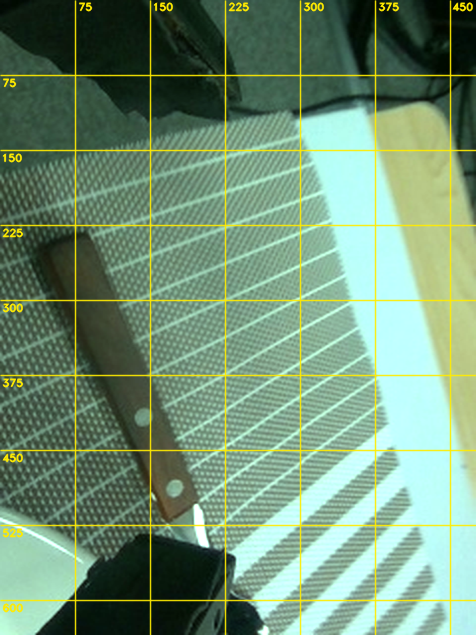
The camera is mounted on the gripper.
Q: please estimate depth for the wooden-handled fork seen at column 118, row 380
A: 5.4 in
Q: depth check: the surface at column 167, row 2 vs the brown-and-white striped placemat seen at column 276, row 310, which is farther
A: the brown-and-white striped placemat seen at column 276, row 310
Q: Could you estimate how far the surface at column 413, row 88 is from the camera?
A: 45.2 in
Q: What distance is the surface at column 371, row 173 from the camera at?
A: 8.0 in
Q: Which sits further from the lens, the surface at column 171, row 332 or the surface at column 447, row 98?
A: the surface at column 447, row 98
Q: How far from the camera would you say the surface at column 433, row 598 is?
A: 9.0 in
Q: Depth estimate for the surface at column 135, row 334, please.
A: 5.8 in
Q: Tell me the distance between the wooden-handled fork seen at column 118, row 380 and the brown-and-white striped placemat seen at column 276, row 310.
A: 2.7 in
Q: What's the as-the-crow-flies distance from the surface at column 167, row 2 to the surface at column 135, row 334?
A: 4.2 in
